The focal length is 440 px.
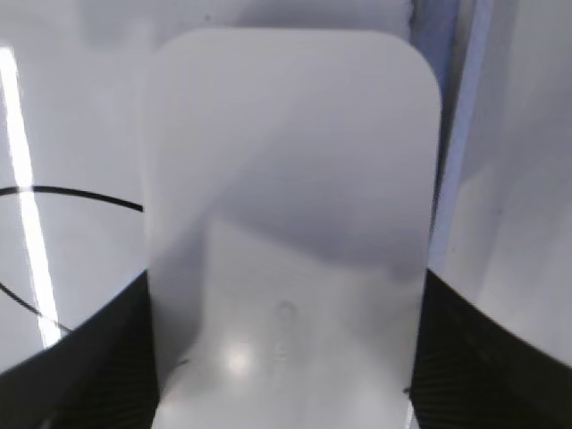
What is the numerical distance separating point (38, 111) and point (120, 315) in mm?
64

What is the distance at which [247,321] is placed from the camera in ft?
0.319

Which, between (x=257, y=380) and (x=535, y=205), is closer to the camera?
(x=257, y=380)

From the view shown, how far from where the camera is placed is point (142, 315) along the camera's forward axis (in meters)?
0.092

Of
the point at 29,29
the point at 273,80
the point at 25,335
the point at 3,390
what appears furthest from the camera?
the point at 25,335

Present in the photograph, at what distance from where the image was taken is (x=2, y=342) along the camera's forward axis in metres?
0.151

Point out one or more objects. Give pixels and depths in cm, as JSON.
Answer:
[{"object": "eraser", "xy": [286, 206], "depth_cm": 9.1}]

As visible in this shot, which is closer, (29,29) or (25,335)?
(29,29)

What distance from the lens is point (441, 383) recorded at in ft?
0.294

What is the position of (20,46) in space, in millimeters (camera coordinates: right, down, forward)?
(-67, -38, 111)

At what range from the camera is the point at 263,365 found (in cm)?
10.0

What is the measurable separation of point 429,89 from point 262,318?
59 mm

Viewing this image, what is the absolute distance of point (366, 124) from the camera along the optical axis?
87 millimetres

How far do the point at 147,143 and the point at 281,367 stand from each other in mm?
57

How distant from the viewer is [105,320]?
85mm

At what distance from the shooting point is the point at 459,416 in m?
0.082

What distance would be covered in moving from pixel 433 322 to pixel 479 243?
0.151 ft

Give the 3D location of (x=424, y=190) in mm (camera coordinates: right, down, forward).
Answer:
(28, -2, 91)
